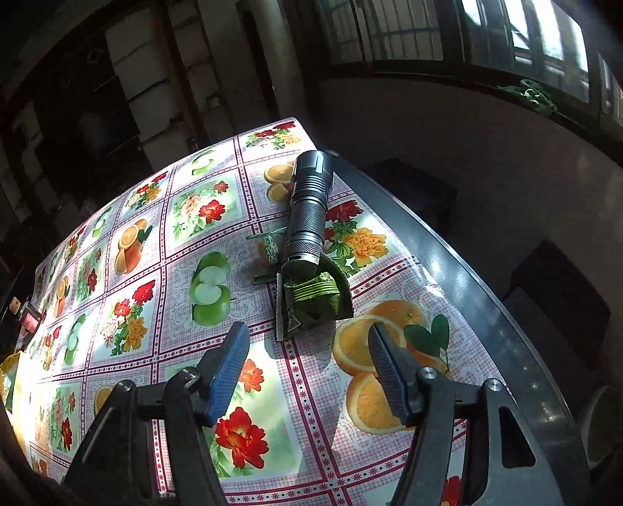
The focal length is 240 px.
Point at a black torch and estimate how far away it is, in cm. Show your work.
Position in the image: (312, 178)
Edge pixels: (290, 213), (325, 217)
Size in pixels = sqrt((325 - 290)**2 + (217 - 213)**2) = 35 px
Actual size ~ 3.1 cm
Depth = focal length * actual size / size in pixels = 240 * 3.1 / 35 = 21.3 cm
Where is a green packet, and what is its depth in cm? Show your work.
Position in the image: (269, 243)
Edge pixels: (266, 232), (273, 281)
Size in pixels = sqrt((273 - 266)**2 + (281 - 232)**2) = 49 px
Actual size ~ 4.3 cm
Depth = focal length * actual size / size in pixels = 240 * 4.3 / 49 = 21.1 cm
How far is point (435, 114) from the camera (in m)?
0.75
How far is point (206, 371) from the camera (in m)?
0.08
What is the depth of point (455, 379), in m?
0.11
